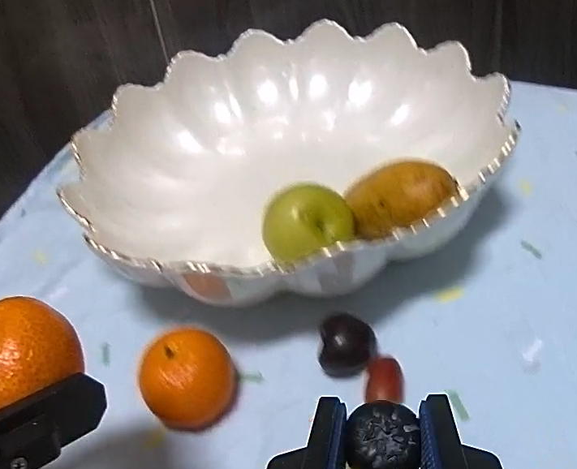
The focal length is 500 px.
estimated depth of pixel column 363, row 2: 0.55 m
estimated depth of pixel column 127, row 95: 0.36 m
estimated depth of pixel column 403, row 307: 0.25 m
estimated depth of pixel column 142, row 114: 0.36 m
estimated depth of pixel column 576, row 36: 0.46 m
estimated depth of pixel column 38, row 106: 0.53 m
